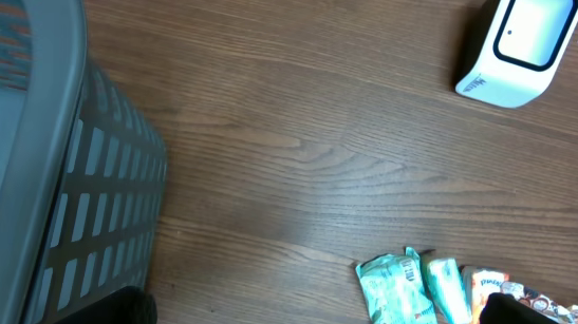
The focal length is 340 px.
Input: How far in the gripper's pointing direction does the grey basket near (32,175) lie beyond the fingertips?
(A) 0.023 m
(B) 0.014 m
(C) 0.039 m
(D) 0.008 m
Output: C
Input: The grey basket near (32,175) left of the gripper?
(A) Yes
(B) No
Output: A
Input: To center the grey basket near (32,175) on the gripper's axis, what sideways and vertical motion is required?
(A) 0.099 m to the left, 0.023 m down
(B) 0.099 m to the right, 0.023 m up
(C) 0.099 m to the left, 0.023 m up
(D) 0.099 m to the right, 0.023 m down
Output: C
